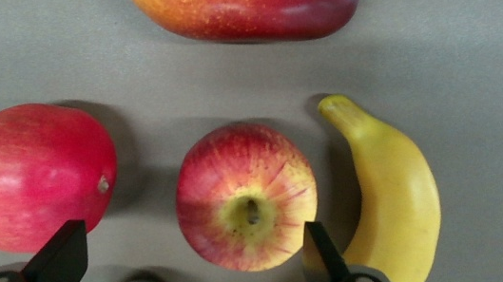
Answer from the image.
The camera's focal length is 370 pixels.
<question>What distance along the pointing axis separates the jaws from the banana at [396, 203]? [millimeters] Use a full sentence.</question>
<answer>The banana at [396, 203] lies ahead of the gripper tips, along the gripper axis, by 31 mm.</answer>
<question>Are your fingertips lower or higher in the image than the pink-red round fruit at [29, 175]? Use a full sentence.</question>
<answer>In the image, the fingertips appear lower than the pink-red round fruit at [29, 175].</answer>
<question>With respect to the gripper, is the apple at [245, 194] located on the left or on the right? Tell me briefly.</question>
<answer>The apple at [245, 194] is positioned to the gripper's right.</answer>
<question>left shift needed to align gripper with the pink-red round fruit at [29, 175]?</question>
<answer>yes</answer>
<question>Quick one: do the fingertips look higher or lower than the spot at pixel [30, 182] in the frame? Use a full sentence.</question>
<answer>The fingertips are lower in the frame.</answer>
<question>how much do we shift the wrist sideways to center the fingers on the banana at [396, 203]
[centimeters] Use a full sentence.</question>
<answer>In the left-right direction, the banana at [396, 203] is displaced from the claw by 10.5 cm right.</answer>
